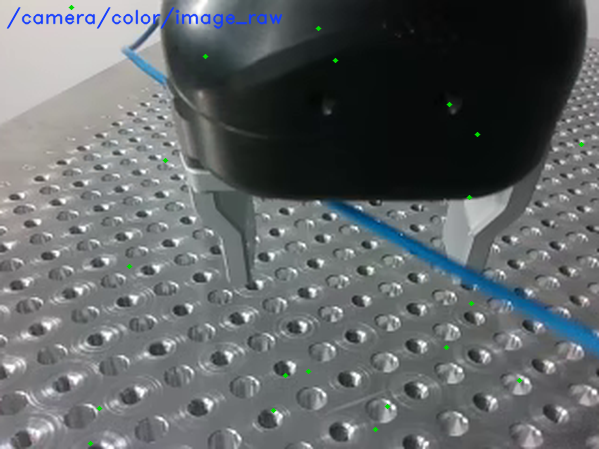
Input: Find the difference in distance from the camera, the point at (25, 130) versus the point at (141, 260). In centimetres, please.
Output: 11.1cm.
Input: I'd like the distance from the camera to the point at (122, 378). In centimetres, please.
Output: 16.7cm.
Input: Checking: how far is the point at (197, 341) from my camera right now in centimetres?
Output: 18.2cm.
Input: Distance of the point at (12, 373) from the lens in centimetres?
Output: 16.7cm.
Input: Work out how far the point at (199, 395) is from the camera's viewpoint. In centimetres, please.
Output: 16.2cm.
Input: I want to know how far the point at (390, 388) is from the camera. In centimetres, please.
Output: 16.8cm.
